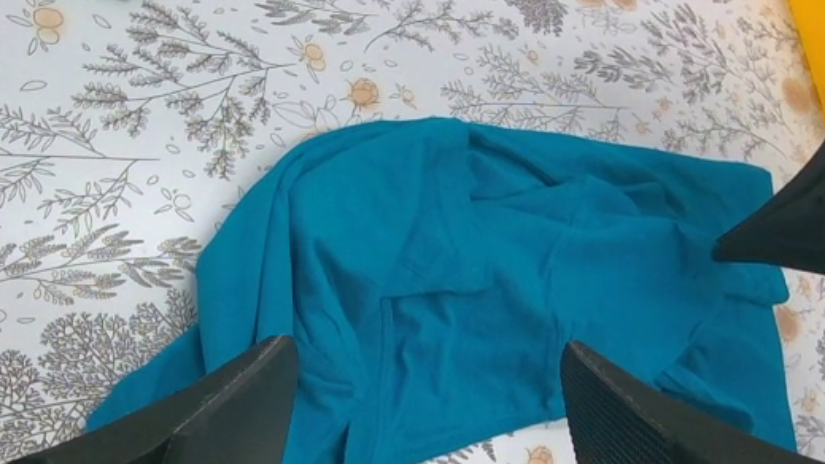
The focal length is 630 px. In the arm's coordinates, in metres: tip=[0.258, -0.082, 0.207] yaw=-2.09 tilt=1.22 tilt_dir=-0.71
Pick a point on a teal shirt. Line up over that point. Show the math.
Teal shirt: at (433, 255)
Where the gripper would land: (249, 411)
Error right in the picture: about 0.087 m
Error up in the picture: about 0.088 m
Picture right, in the arm's axes = (cos(yaw), sin(yaw)) = (cos(-2.09), sin(-2.09)) = (-0.496, -0.868)
Picture up, in the arm's axes = (-sin(yaw), cos(yaw)) = (0.868, -0.496)
Move = error right * picture right + error up * picture up = 0.087 * (-0.496, -0.868) + 0.088 * (0.868, -0.496) = (0.033, -0.119) m
Target = tip + move = (0.258, -0.082) + (0.033, -0.119) = (0.291, -0.201) m
Distance to move = sqrt(0.033^2 + (-0.119)^2) = 0.123 m
Lined up before the move (within 0.02 m)? 0.123 >= 0.02, so no
